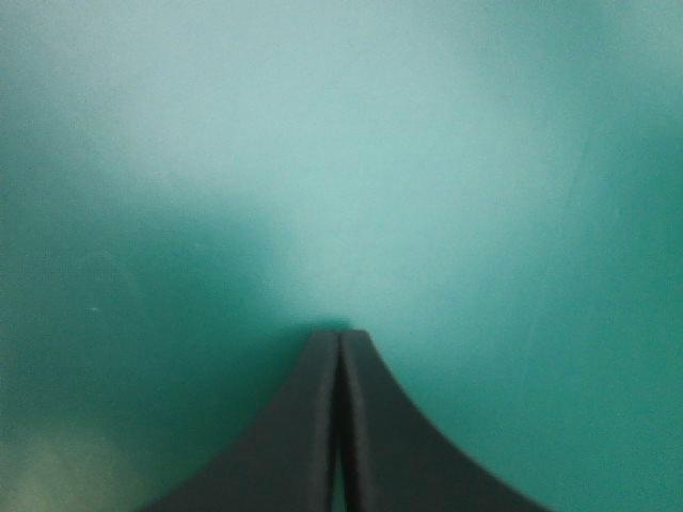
Query: In terms of depth, which comes first from the camera: the spot at pixel (254, 354) or the spot at pixel (667, 159)?
(A) the spot at pixel (667, 159)
(B) the spot at pixel (254, 354)
Result: (B) the spot at pixel (254, 354)
Query: distance from the spot at pixel (465, 184) to the spot at pixel (254, 354)?
(A) 0.041 m
(B) 0.063 m
Result: (B) 0.063 m
Query: What's the camera depth reading for the spot at pixel (465, 184)?
(A) 0.192 m
(B) 0.291 m
(C) 0.127 m
Result: (C) 0.127 m
Query: Distance from the spot at pixel (520, 496) to the spot at pixel (667, 159)?
(A) 0.112 m
(B) 0.175 m
Result: (A) 0.112 m
Query: Find the depth of the spot at pixel (287, 422).
(A) 0.037 m
(B) 0.079 m
(C) 0.359 m
(D) 0.168 m
Result: (B) 0.079 m
